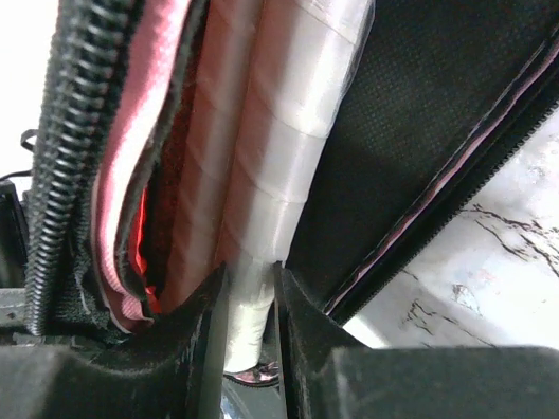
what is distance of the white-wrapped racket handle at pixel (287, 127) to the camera 11.9 centimetres.
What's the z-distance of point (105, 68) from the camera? 6.7 centimetres.
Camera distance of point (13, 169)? 56.1 centimetres.
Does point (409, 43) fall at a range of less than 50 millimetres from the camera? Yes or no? No.
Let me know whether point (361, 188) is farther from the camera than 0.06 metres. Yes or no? Yes.
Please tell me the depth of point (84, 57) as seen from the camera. 6.4 centimetres.
